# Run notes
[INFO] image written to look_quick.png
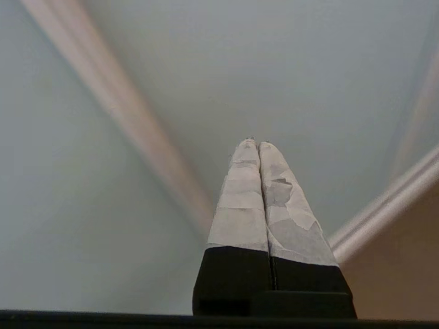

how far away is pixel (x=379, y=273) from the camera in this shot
0.809 m from the camera.
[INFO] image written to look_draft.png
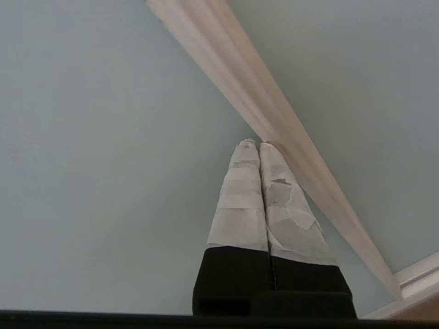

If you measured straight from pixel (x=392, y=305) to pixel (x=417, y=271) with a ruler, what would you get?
Roughly 0.091 m.
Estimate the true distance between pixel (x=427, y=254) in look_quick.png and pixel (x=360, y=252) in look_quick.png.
0.179 m
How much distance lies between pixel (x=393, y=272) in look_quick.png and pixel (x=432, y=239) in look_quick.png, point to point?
Somewhere around 0.163 m.
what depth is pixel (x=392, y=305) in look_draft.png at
0.593 m.
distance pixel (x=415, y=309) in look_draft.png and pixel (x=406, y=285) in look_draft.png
0.106 m
